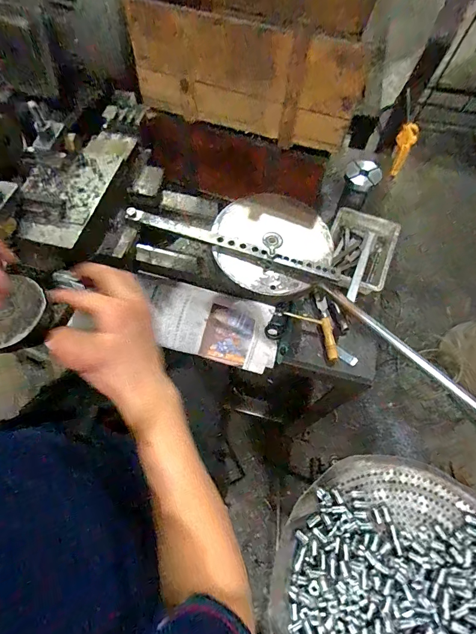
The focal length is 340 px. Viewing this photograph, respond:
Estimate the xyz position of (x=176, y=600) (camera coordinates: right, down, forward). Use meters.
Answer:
(-0.047, 0.218, 0.263)

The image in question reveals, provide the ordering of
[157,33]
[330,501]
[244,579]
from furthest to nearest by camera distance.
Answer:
1. [330,501]
2. [157,33]
3. [244,579]

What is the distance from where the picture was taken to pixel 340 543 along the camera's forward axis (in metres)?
0.508

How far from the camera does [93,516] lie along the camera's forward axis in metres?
0.293

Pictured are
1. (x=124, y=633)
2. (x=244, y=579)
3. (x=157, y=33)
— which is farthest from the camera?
(x=157, y=33)

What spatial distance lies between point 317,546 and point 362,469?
0.141 m

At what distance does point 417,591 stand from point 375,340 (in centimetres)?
37.2

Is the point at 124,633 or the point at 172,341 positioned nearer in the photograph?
the point at 124,633

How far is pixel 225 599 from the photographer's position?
26.6cm

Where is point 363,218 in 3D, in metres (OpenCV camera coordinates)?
(0.263, -0.207, 0.718)

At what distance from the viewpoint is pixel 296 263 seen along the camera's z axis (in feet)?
1.668

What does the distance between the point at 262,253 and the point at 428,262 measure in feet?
5.348

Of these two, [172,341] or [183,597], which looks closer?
[183,597]

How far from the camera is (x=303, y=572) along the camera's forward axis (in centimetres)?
49.7

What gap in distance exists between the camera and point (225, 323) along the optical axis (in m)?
0.600

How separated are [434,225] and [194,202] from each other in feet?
5.808

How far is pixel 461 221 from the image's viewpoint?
1830 millimetres

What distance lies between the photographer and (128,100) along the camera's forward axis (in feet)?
1.859

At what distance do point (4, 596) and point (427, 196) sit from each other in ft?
7.284

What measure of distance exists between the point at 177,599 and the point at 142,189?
54.5cm

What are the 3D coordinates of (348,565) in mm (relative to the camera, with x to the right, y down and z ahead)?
(160, 359, 494)

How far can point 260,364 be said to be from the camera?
60.7 cm

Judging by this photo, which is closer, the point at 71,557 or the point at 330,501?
the point at 71,557
